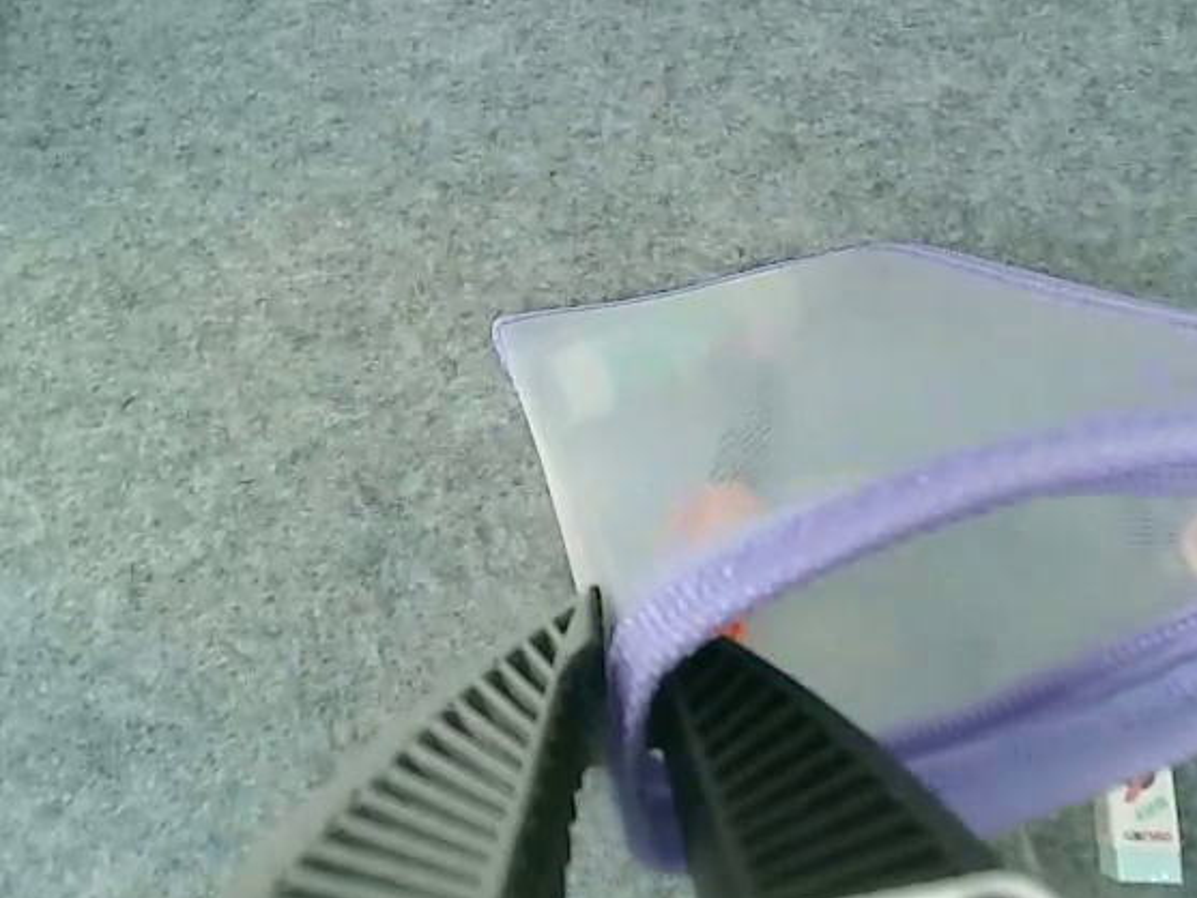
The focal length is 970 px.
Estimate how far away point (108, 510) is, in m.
0.298
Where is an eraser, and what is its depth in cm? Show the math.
Position in the image: (1140, 828)
Opposite edges: (1096, 833), (1177, 826)
Size in the image = √((1177 - 1096)² + (833 - 826)²) = 81 px
True size ≈ 2.1 cm
Depth = focal length × true size / size in the image = 970 × 2.1 / 81 = 25.1 cm
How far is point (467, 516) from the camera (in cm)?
29.1
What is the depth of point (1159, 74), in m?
0.322
